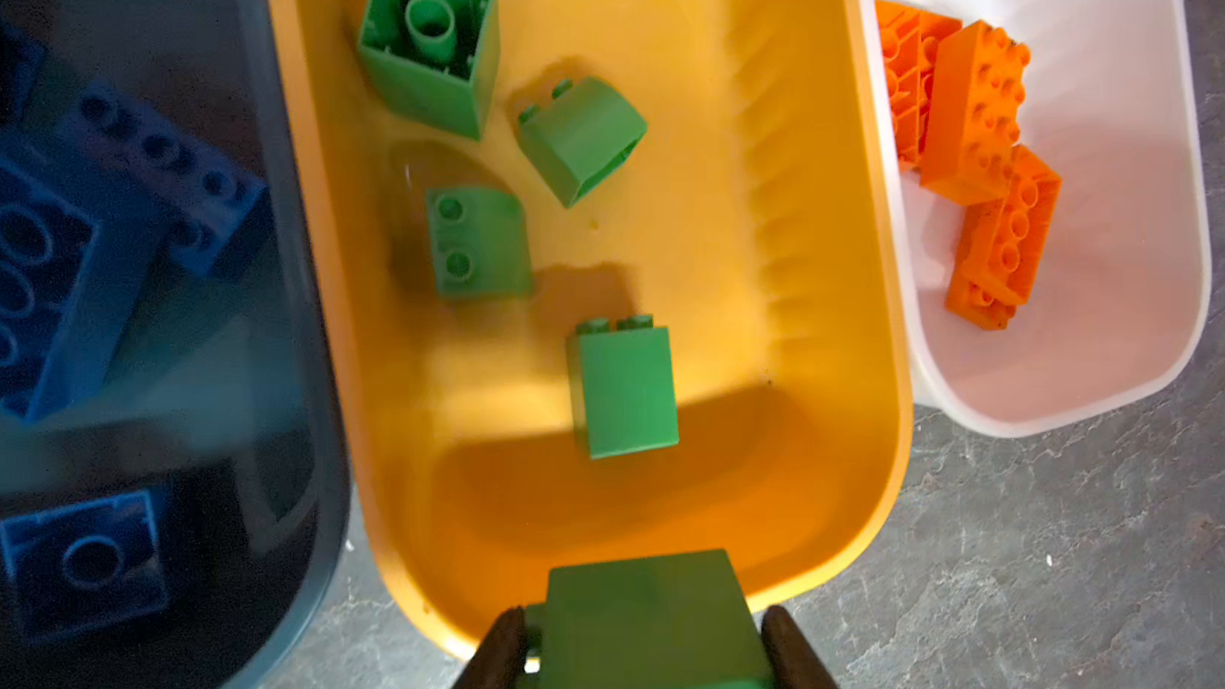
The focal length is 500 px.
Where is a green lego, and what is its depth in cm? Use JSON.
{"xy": [580, 136], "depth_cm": 16.8}
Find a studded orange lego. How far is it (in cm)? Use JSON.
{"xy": [976, 89], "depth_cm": 21.3}
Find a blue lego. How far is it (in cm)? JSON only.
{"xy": [49, 232], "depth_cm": 12.2}
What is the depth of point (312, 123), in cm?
11.6
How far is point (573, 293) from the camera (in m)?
0.196
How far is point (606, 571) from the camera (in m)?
0.102
